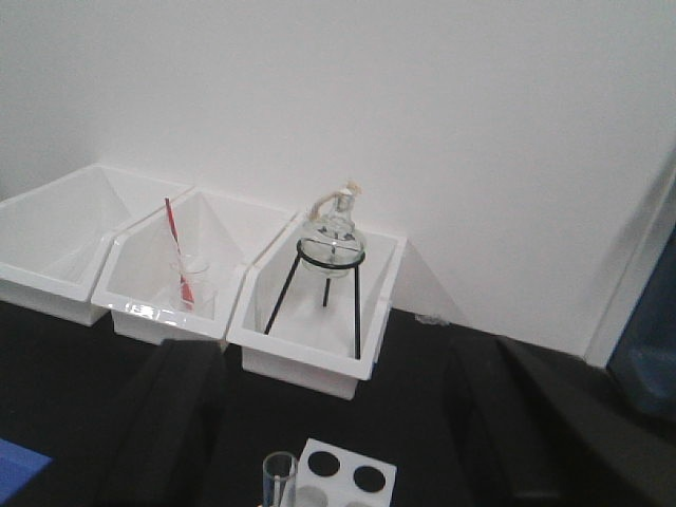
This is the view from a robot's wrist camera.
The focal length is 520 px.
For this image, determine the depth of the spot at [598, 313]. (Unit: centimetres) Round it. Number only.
70
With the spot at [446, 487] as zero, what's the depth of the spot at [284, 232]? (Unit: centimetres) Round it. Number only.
18
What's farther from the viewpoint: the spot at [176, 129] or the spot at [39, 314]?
spot at [176, 129]
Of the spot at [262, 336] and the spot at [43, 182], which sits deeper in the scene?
spot at [43, 182]
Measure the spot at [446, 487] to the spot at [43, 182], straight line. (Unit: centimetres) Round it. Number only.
72
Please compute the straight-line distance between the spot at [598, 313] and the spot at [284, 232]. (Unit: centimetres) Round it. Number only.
43
